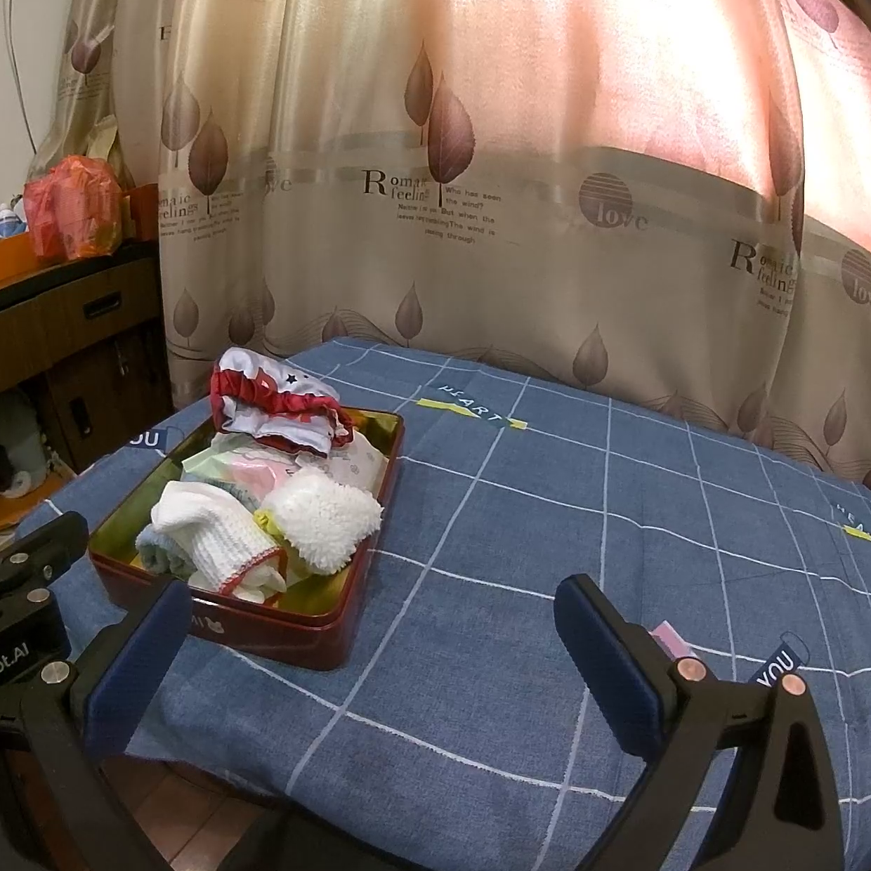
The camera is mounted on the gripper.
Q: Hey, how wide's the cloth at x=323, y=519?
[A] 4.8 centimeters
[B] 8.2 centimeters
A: [A] 4.8 centimeters
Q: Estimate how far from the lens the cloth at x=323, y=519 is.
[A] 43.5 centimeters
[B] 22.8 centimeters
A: [B] 22.8 centimeters
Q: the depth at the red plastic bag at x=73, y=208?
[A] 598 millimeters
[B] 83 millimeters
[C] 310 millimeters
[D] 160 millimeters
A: [A] 598 millimeters
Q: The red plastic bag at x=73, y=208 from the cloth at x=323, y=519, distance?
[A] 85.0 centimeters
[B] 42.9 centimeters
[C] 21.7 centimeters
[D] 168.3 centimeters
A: [A] 85.0 centimeters
